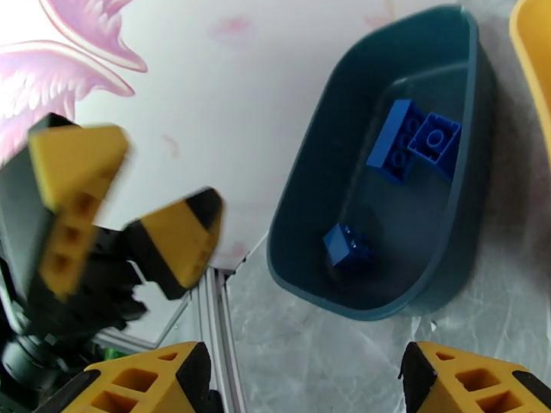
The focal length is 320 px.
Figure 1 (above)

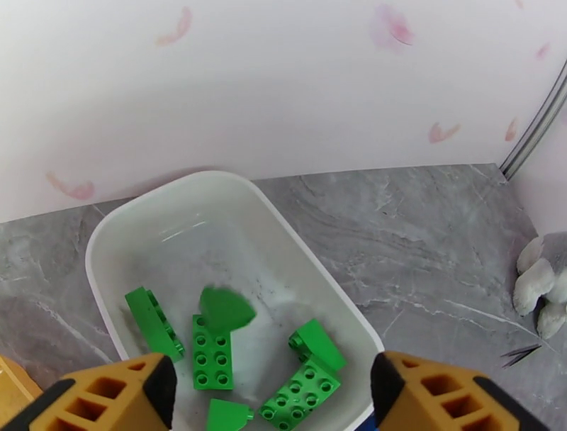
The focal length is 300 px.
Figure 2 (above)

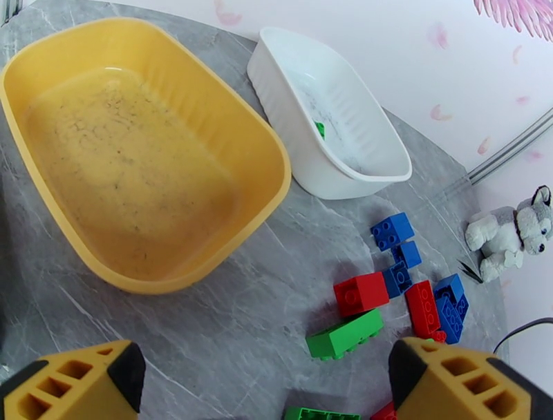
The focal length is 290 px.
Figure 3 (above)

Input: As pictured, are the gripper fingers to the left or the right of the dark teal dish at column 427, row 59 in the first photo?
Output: left
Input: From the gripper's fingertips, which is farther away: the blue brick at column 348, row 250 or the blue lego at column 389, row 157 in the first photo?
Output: blue lego
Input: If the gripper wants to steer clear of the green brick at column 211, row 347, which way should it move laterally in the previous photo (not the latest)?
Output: right
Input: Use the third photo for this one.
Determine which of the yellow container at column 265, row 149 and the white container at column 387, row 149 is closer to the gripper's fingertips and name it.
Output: yellow container
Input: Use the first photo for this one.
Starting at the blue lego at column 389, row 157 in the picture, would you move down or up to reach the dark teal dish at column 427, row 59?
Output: up
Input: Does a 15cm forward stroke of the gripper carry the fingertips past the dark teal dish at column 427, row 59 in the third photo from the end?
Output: No
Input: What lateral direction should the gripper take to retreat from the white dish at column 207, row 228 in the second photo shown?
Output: right
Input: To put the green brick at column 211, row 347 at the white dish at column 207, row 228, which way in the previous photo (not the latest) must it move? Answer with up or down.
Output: up
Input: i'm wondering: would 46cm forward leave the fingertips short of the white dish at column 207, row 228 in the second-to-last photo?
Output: No
